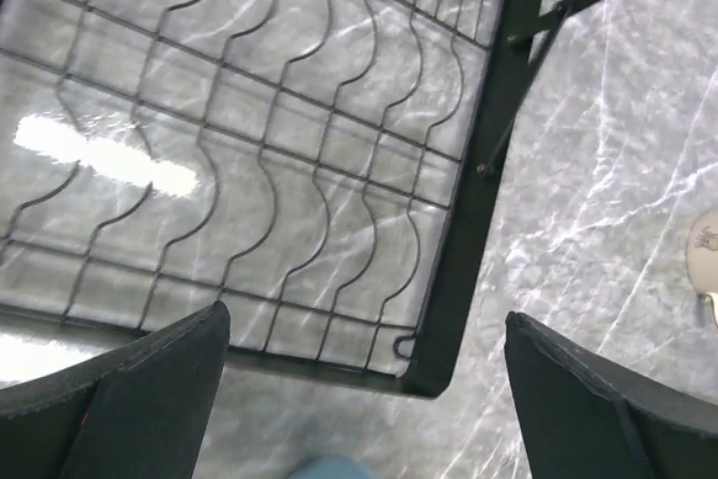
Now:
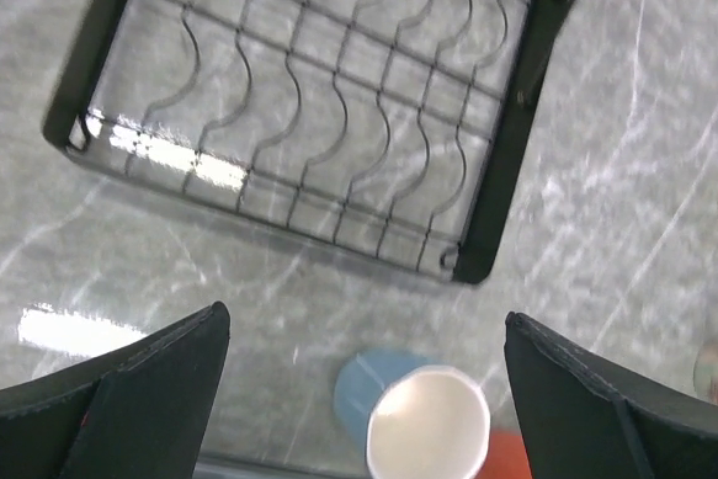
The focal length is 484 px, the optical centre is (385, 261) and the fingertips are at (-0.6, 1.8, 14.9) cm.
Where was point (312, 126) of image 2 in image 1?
[237, 206]
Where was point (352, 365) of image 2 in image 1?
out of view
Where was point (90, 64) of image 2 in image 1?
out of view
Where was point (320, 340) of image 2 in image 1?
[256, 454]
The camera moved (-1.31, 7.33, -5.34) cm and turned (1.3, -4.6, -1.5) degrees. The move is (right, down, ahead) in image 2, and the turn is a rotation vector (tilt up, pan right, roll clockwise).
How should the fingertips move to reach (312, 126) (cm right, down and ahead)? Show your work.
Match in image 1: (237, 206)
Lens distortion: small
With the camera's turn undone = (237, 206) rotated by (-1.3, 4.6, 1.5) degrees = (280, 215)
Shift in y = 215 - 126 = 89 px
Pixels from centre = 215 - 261 = -46 px
Depth = (focal length · move down - pixels from centre · move ahead) / shift = (484 · 7.33 - (-46) · (-5.34)) / 89 = (3547.72 - 245.64) / 89 = 3302.08 / 89 = 37.1 cm
Right of the camera = (x - centre x) · depth / focal length = (312 - 385) · 37.1 / 484 = -5.6 cm
Down from the camera = (y - centre y) · depth / focal length = (126 - 261) · 37.1 / 484 = -10.3 cm
Offset = (right, down, depth) - fingertips = (-5.6, -10.3, 37.1) - (-0.6, 1.8, 14.9) = (-5.0, -12.1, 22.2) cm
Between the fingers? no
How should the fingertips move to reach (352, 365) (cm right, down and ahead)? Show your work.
Match in image 1: out of view, so can't triangulate
Depth by eye ≈ 37.1 cm
Right of the camera = (x - centre x) · depth / focal length = (352 - 385) · 37.1 / 484 = -2.5 cm
Down from the camera = (y - centre y) · depth / focal length = (365 - 261) · 37.1 / 484 = 8.0 cm
Offset = (right, down, depth) - fingertips = (-2.5, 8.0, 37.1) - (-0.6, 1.8, 14.9) = (-1.9, 6.2, 22.2) cm
Between the fingers? no
